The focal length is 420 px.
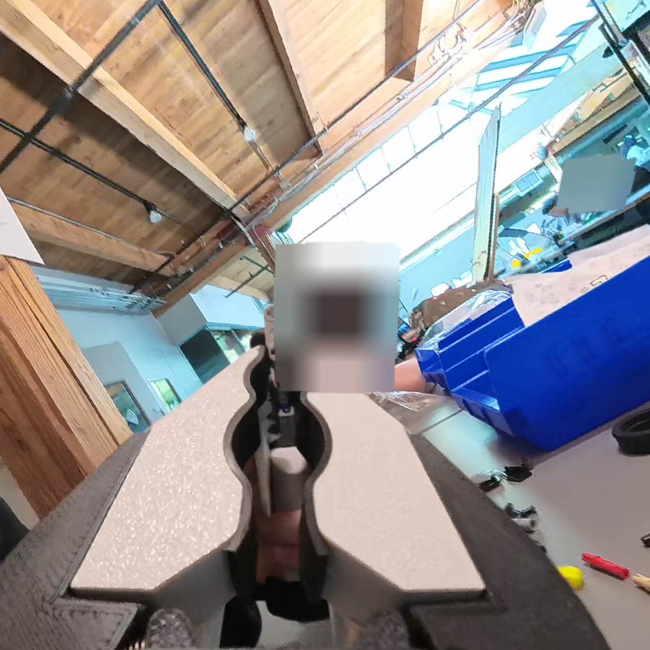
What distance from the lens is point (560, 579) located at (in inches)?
2.54

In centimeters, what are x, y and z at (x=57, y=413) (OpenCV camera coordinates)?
(-50.7, 16.8, 72.2)

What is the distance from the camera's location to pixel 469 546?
6.8 centimetres

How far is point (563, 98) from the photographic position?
545.0 cm

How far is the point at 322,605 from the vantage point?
215 mm

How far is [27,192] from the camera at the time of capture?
11.090 feet

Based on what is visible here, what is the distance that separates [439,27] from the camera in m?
4.95

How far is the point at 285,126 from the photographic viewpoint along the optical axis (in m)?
4.95

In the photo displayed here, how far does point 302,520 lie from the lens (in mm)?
73

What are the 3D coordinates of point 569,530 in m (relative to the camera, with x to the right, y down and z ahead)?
(0.146, 0.126, 0.254)

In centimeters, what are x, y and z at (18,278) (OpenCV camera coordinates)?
(-66.1, -9.5, 85.7)

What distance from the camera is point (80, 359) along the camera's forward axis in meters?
0.88
